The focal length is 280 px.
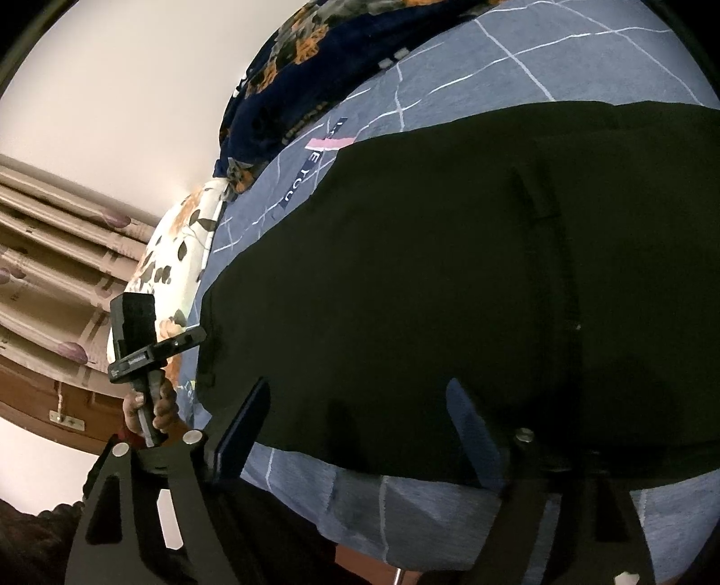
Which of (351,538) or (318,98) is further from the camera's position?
(318,98)

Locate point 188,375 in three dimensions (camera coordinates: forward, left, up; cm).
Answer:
(45.6, 32.9, -13.7)

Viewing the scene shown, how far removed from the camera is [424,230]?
0.146 meters

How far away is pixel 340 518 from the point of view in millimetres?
131

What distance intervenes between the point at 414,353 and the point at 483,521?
86 mm

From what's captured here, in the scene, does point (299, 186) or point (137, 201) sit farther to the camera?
point (137, 201)

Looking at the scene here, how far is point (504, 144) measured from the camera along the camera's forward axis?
117mm

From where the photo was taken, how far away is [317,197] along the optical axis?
0.233 m

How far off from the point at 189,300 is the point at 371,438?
608 millimetres

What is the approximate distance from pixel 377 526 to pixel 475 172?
0.658 ft

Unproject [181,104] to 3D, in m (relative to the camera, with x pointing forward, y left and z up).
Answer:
(0.458, 0.450, 0.514)

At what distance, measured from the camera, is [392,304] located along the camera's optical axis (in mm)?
145

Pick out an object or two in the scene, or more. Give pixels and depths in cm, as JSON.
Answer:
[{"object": "white floral pillow", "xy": [180, 252], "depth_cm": 59.3}, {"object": "pants", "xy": [449, 270], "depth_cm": 12.9}]

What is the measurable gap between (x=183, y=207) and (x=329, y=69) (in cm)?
64.5

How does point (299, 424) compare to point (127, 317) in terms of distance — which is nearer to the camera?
point (299, 424)

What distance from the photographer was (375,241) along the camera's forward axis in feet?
0.548

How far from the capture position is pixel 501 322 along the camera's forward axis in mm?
104

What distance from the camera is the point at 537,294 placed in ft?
0.315
